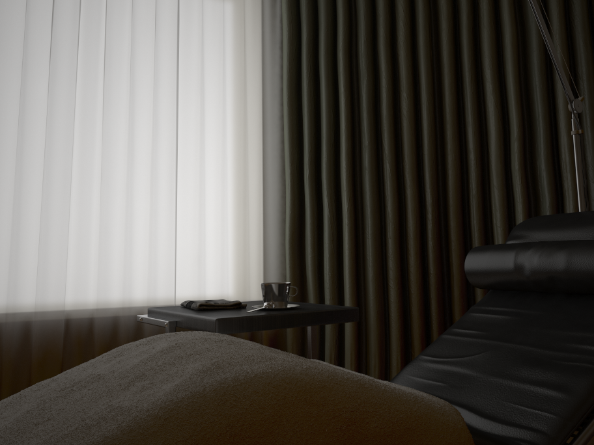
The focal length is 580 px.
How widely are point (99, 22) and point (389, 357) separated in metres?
1.99

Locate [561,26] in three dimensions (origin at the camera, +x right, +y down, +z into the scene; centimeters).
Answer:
(114, -85, 242)

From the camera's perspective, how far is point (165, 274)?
8.55ft

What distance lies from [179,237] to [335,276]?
74cm

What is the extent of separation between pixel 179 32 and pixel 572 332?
7.12 ft

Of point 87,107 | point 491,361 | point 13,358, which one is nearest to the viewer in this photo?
point 491,361

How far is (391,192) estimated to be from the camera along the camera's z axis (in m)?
2.61

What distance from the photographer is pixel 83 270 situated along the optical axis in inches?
97.0

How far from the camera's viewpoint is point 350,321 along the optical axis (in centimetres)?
181

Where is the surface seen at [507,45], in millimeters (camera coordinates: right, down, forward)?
(939, -793, 2508)

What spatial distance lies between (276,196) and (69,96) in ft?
3.46

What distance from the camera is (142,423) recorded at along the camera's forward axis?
77cm

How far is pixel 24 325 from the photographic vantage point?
7.79 ft

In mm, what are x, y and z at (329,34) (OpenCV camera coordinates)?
(161, -919, 2756)

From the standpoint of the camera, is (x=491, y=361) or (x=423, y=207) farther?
(x=423, y=207)

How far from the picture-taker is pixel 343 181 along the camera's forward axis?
2.67 m

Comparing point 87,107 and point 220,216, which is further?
point 220,216

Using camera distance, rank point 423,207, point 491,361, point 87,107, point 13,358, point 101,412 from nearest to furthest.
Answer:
1. point 101,412
2. point 491,361
3. point 13,358
4. point 87,107
5. point 423,207

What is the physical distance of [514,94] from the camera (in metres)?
2.48

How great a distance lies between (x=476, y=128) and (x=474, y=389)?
1497 mm

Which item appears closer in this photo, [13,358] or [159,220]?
[13,358]

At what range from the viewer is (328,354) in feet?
8.68

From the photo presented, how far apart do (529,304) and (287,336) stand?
4.65 feet
